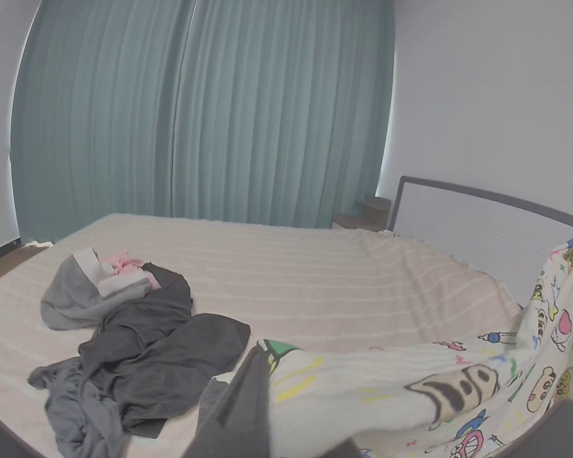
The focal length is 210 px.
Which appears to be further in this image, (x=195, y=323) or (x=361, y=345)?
(x=361, y=345)

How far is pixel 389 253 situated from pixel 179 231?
103.1 centimetres

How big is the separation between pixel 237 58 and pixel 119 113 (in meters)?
0.942

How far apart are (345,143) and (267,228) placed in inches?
39.02

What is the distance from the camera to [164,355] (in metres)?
0.270

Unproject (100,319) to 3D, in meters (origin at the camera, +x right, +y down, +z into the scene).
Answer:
(-0.370, 0.180, 0.309)

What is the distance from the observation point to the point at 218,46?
1182mm

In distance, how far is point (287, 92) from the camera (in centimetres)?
139.8

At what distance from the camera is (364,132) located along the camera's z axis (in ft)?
5.331

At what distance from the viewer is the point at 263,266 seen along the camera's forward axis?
0.768 meters

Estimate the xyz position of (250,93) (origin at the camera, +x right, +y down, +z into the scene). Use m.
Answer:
(-0.240, -0.969, 1.346)

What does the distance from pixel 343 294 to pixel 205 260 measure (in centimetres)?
49.3

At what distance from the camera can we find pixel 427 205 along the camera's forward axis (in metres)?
1.219

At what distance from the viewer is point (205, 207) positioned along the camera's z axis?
59.87 inches

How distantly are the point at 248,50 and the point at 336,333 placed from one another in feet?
5.779

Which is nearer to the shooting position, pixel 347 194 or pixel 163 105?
pixel 163 105

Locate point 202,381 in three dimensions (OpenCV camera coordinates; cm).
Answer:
(-12.5, 23.1, 26.0)

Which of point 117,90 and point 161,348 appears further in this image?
point 117,90

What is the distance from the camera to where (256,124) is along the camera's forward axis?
1.425 m

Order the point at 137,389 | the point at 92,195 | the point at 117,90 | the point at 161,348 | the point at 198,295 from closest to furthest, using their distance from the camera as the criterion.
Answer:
the point at 137,389 < the point at 161,348 < the point at 198,295 < the point at 117,90 < the point at 92,195

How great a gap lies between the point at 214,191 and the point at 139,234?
72.7cm

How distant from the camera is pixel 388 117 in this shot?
62.60 inches

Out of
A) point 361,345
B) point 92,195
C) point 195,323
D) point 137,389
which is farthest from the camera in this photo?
point 92,195
